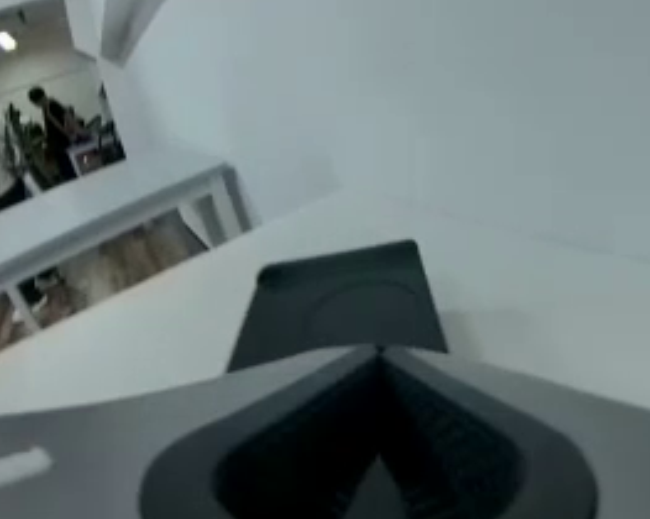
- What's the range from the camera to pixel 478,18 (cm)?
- 28.4 centimetres
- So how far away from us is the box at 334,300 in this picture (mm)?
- 271 millimetres
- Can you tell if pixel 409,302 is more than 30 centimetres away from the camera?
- no
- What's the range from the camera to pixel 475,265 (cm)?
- 36.5 centimetres
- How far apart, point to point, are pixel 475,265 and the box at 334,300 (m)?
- 0.174 metres
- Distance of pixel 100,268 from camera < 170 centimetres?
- no
